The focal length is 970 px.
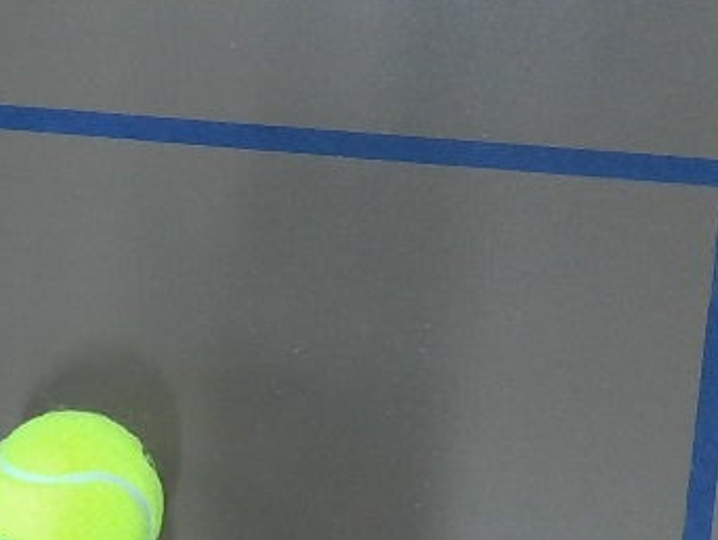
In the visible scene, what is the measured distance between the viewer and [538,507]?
1.204ft

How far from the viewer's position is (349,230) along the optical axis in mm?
383

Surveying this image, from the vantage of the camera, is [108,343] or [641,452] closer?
[641,452]

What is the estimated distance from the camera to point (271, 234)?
386 mm

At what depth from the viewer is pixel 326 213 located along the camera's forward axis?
0.384 metres

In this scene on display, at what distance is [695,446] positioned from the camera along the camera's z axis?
1.190 feet

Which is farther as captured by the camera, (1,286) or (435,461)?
(1,286)

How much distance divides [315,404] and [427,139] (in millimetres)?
112

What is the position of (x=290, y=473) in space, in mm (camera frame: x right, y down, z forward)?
(-27, 81, 378)

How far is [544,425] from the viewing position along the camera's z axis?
0.369 m

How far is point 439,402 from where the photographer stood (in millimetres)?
374

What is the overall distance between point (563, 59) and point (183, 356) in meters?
0.187

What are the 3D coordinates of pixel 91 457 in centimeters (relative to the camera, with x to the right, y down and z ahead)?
(-9.4, 6.6, 33.3)

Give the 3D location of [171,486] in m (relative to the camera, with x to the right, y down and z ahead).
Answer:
(-0.076, 0.087, 0.383)

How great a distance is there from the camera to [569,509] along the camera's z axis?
0.366m

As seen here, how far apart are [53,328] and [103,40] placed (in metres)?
0.120

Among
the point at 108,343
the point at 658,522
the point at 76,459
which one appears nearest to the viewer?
the point at 76,459

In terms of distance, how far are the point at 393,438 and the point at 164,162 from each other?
0.144 meters

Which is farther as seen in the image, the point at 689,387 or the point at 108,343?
the point at 108,343

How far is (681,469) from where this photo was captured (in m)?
0.363

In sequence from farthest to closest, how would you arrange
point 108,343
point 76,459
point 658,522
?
point 108,343
point 658,522
point 76,459

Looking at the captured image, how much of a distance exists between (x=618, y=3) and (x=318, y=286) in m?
0.156

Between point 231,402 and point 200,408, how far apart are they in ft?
0.043
